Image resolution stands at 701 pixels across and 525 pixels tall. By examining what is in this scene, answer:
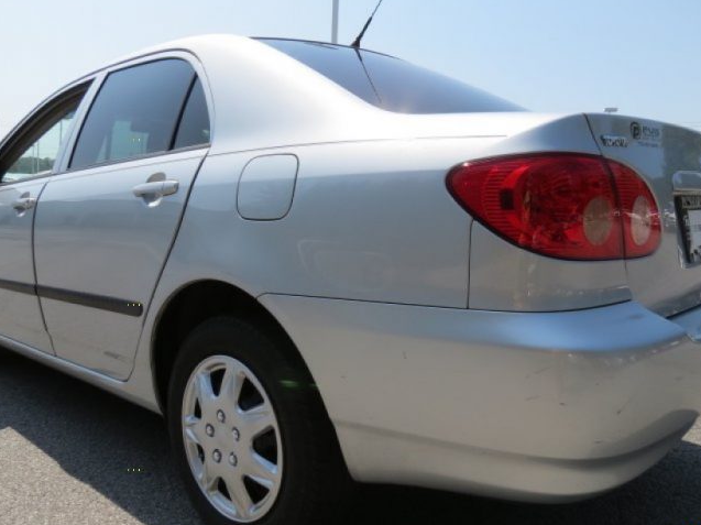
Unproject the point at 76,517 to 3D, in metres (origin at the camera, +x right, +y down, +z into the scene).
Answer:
(-0.90, 0.84, 2.21)

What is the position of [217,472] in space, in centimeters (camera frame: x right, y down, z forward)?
(-40, 63, 203)

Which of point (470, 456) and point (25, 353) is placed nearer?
point (470, 456)

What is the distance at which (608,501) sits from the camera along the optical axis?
7.63 feet

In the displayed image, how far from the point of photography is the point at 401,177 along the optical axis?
5.16 ft

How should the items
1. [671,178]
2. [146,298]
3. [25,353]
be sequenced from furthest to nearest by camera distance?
[25,353] > [146,298] > [671,178]

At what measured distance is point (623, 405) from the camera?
1421 mm

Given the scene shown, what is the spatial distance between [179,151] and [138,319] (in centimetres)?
59

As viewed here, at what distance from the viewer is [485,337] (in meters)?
1.43

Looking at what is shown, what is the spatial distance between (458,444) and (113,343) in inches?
56.4

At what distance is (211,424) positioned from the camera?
203 centimetres

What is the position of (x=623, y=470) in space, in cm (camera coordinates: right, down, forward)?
(61, 47, 151)

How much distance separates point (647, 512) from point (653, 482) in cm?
26

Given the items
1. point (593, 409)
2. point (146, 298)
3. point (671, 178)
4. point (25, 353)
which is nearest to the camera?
point (593, 409)

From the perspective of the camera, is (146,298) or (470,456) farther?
(146,298)

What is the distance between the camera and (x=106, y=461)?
266 centimetres

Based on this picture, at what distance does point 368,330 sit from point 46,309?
1822mm

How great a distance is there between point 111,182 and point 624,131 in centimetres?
178

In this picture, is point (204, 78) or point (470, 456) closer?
point (470, 456)

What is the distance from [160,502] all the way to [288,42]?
1699mm

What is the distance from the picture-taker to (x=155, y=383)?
229 cm

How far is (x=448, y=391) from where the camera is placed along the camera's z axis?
150 cm

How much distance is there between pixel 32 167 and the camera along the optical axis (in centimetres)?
335
